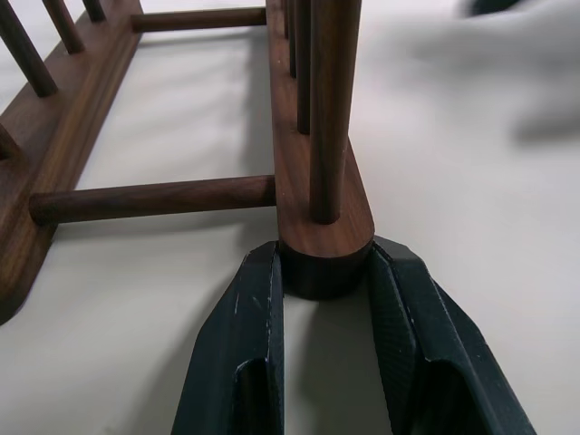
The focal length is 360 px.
farther from lens, the spot at (372, 329) or the spot at (213, 346): the spot at (372, 329)
camera-to-spot at (69, 53) distance: 0.160 m
range the spot at (213, 346) to the spot at (372, 329): 0.044 m
depth diff the spot at (209, 123) - the spot at (63, 143): 0.031 m
